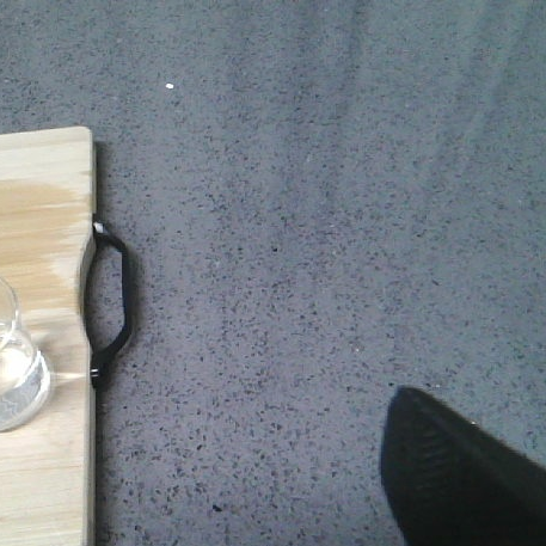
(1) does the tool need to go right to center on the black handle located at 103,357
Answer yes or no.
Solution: No.
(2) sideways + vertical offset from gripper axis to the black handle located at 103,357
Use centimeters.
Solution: Left by 4.1 centimetres, down by 7.1 centimetres.
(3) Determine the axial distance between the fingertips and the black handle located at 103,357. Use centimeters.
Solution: 16.1 centimetres.
